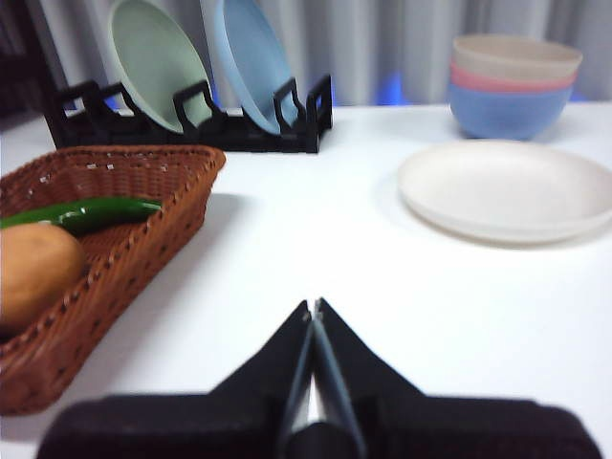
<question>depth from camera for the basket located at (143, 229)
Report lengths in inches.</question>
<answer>It's roughly 11.6 inches from the lens.</answer>
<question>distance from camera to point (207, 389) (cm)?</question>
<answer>Point (207, 389) sits about 25.8 centimetres away.</answer>
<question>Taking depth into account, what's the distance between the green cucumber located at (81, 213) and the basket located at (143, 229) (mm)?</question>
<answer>Somewhere around 124 millimetres.</answer>
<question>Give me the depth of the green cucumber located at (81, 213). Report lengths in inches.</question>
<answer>Looks like 15.0 inches.</answer>
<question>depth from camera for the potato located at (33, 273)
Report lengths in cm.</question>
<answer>About 26.5 centimetres.</answer>
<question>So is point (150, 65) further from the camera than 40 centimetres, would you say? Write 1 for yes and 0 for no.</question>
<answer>1</answer>
